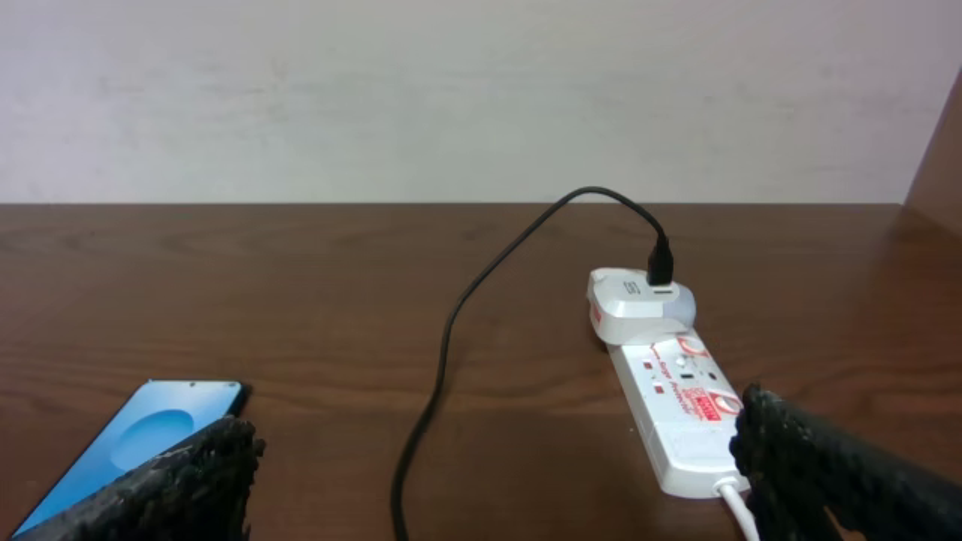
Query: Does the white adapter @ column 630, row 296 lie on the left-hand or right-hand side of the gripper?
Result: Right.
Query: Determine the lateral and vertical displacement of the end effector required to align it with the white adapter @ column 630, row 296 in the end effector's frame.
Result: Right by 10.4 centimeters; down by 8.6 centimeters.
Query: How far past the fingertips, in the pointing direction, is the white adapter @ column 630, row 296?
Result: 22.6 centimeters.
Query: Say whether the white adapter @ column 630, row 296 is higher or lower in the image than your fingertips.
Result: Higher.
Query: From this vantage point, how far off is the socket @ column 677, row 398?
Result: 29.5 centimeters.
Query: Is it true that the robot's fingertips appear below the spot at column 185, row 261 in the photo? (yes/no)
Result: Yes.
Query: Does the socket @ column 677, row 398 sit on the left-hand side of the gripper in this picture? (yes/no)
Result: No.
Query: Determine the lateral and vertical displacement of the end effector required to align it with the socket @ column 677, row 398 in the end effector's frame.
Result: Right by 12.1 centimeters; down by 12.4 centimeters.
